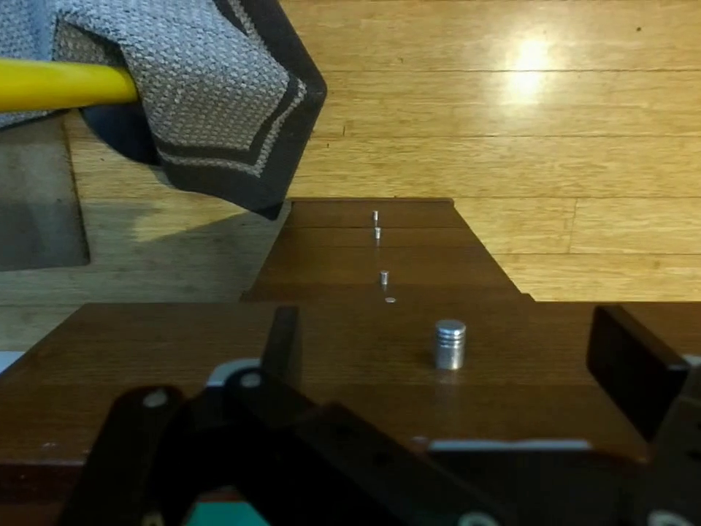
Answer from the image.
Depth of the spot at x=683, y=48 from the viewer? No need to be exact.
111 cm
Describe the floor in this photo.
The floor is made of light, yellowish wooden planks.
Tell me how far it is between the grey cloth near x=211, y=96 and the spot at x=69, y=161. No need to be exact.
41 cm
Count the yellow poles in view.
There is one yellow pole in view.
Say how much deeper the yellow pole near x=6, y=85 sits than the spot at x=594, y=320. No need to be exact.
49 cm
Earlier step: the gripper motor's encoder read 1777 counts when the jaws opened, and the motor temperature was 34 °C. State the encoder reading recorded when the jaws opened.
The encoder reading was 1777 counts.
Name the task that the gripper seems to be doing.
Reaching for a metal knob on brown wooden furniture
